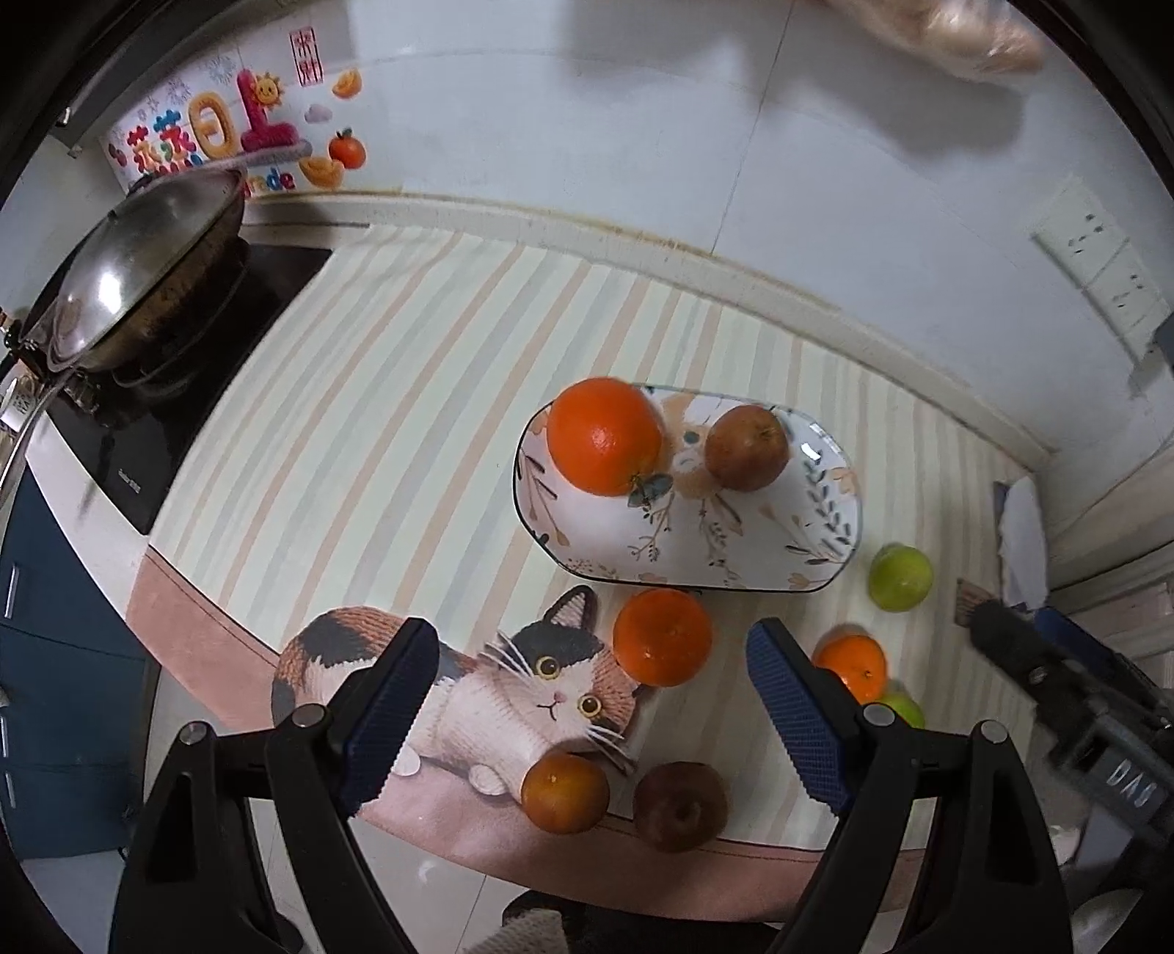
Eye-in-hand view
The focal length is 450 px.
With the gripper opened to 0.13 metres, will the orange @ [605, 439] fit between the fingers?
yep
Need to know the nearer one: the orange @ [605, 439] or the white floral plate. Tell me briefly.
The orange.
